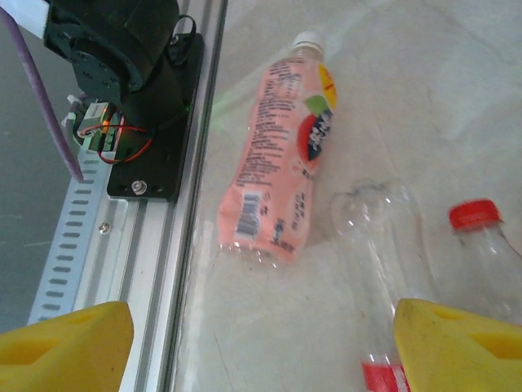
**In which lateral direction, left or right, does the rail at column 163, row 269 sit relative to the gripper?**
Left.

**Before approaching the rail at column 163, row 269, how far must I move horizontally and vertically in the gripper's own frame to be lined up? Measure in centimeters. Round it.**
Left: 8cm / down: 11cm.

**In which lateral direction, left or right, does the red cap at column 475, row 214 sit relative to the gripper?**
Right.

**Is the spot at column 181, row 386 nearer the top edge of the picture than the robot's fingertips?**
No.

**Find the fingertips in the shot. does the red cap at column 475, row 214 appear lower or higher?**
Higher.

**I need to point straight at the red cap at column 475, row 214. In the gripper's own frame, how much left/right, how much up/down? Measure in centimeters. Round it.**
Right: 15cm / down: 3cm.

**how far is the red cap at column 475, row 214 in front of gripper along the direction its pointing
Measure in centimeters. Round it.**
12cm.

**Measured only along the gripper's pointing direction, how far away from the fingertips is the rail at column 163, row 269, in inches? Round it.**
6in.

